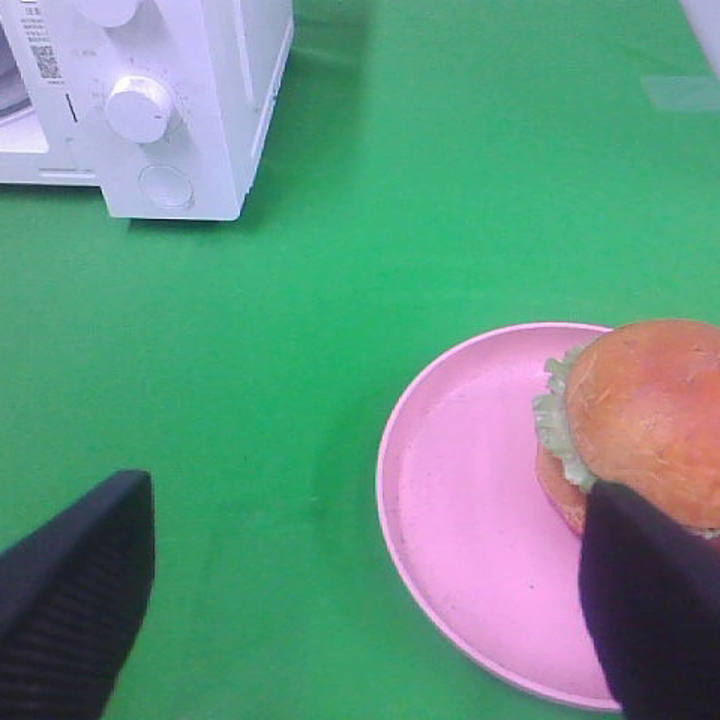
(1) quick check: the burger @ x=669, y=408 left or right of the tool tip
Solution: right
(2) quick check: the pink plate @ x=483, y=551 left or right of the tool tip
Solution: right
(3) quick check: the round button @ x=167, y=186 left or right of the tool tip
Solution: left
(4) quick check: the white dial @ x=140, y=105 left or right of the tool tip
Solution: left
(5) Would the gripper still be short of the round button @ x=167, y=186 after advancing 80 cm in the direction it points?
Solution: no
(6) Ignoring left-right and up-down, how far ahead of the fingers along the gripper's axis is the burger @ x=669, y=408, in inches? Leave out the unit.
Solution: 6.6
